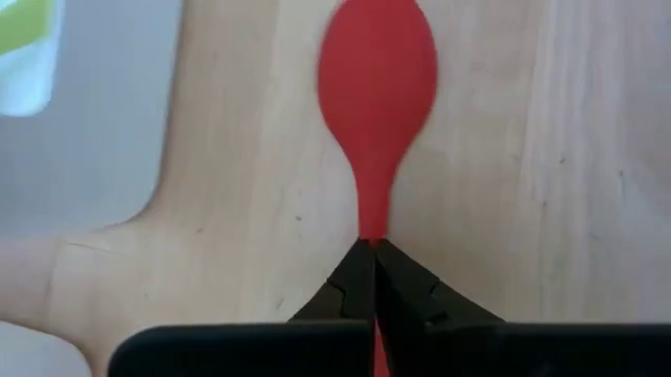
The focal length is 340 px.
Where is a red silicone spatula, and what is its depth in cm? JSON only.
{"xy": [379, 61], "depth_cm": 11.6}
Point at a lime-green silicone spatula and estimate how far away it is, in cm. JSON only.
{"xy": [24, 30], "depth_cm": 14.3}
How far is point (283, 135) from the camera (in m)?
0.128
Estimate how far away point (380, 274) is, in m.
0.084
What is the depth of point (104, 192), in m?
0.119
